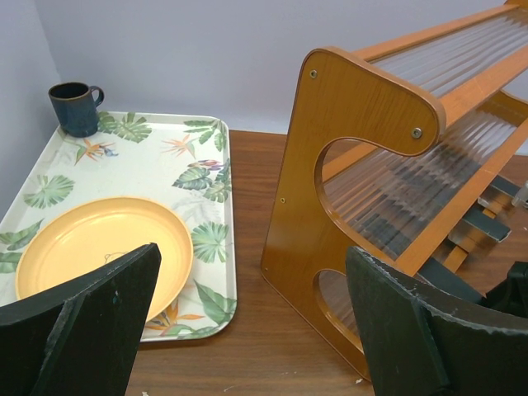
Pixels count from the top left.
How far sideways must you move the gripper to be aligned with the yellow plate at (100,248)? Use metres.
0.214 m left
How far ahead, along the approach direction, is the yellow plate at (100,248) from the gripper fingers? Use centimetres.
around 15.5 cm
